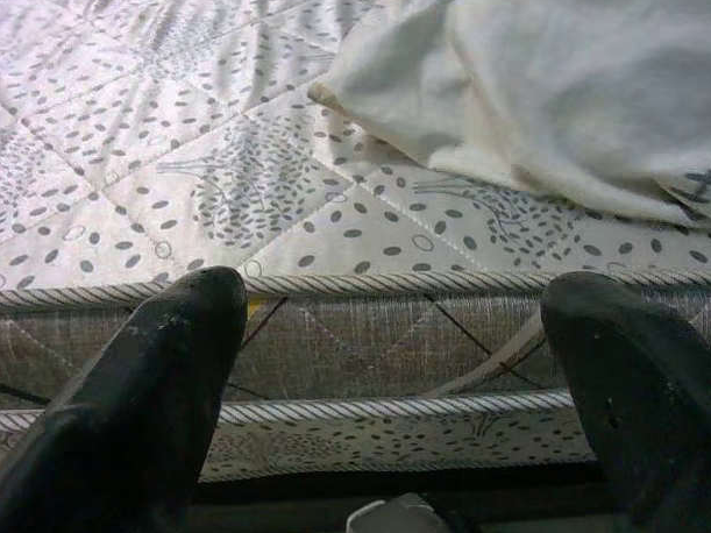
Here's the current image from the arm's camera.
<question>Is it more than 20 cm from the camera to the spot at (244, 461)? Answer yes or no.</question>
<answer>yes</answer>
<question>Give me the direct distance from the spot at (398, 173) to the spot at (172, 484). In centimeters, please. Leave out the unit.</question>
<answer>22.2</answer>
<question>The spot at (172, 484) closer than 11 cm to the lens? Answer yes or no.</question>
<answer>yes</answer>
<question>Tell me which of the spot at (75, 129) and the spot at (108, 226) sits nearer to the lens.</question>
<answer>spot at (108, 226)</answer>
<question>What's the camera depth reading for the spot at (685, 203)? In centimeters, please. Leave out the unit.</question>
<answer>22.6</answer>
